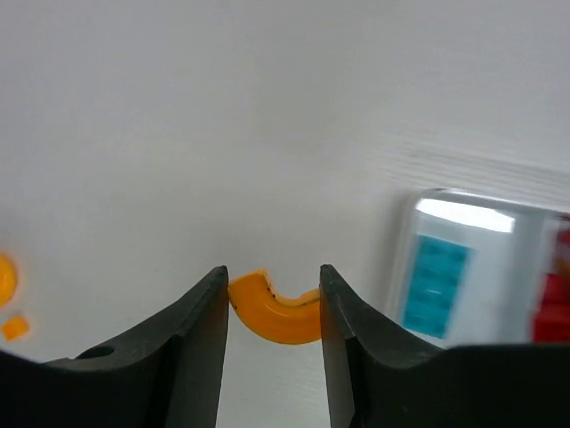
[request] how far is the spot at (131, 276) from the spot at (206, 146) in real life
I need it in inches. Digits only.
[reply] 4.9
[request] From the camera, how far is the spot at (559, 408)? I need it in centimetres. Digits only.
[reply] 3.0
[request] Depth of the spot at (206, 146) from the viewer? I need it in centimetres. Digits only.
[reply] 31.3
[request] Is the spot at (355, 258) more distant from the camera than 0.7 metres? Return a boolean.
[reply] False
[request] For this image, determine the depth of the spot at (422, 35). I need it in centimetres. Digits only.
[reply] 28.1
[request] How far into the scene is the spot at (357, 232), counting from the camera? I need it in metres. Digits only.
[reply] 0.293
